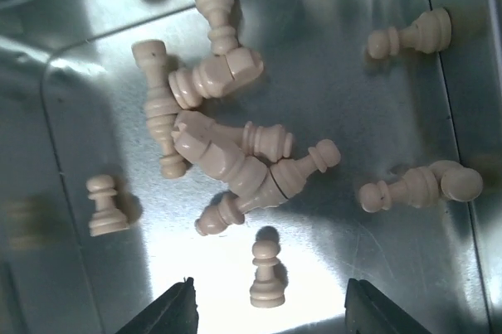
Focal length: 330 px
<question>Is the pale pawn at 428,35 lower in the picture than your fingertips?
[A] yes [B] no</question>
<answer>B</answer>
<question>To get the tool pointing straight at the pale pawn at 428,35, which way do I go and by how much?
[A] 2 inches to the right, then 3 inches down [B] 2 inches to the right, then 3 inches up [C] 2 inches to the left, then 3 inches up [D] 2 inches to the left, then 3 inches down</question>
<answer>B</answer>
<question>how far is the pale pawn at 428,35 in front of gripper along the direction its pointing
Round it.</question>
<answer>2 inches</answer>
